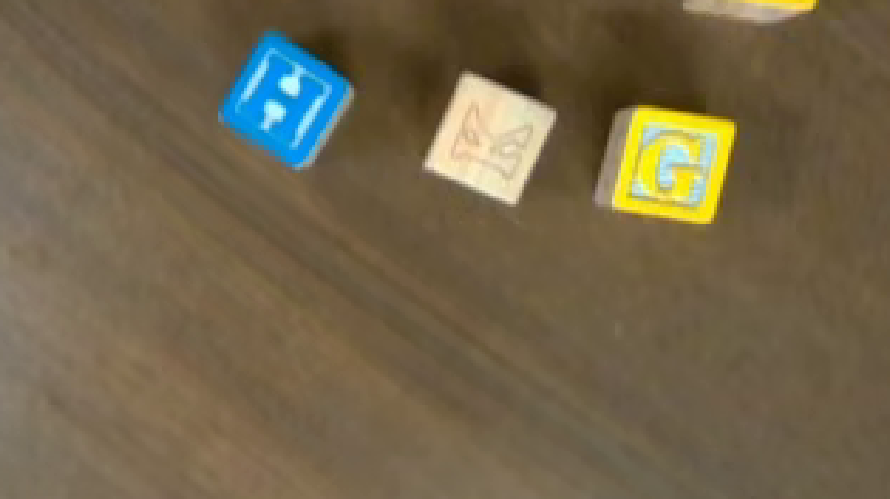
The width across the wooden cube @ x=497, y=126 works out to 3.0 cm.
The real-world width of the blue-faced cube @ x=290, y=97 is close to 3.2 cm.
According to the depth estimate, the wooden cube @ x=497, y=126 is 27.5 cm from the camera.
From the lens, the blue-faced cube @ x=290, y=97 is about 27.9 cm away.
